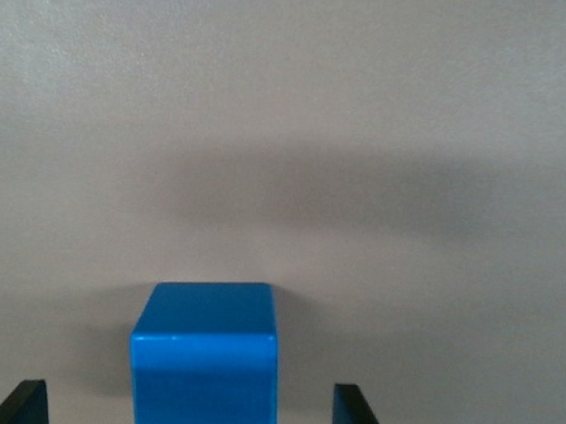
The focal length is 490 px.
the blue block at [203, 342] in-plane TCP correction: right: 0.3 centimeters, then up: 2.1 centimeters
